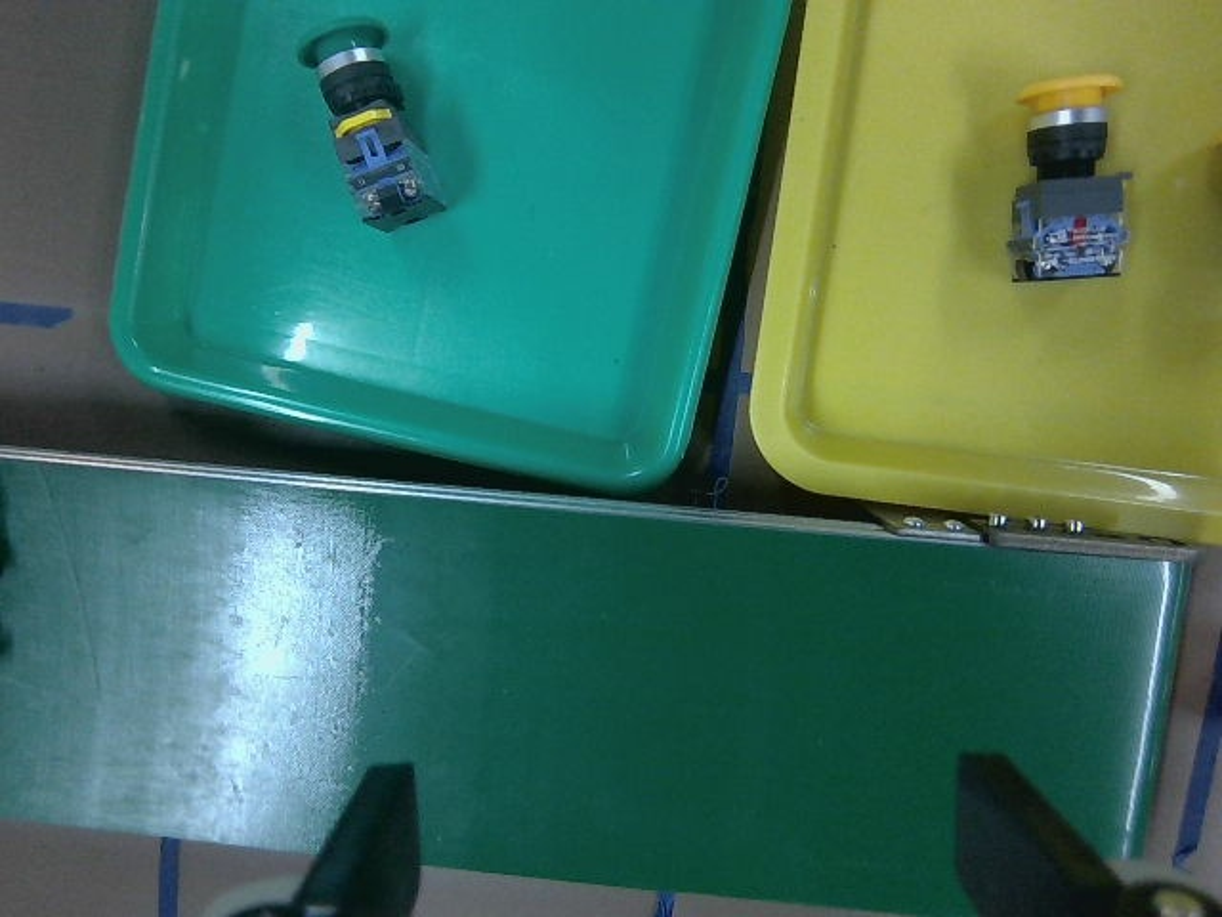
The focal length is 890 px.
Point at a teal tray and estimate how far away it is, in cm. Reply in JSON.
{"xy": [524, 329], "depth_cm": 39.3}
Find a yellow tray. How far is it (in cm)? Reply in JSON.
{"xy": [923, 381], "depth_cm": 38.7}
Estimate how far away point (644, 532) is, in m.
0.331
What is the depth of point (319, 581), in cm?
34.0
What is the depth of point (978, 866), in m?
0.136
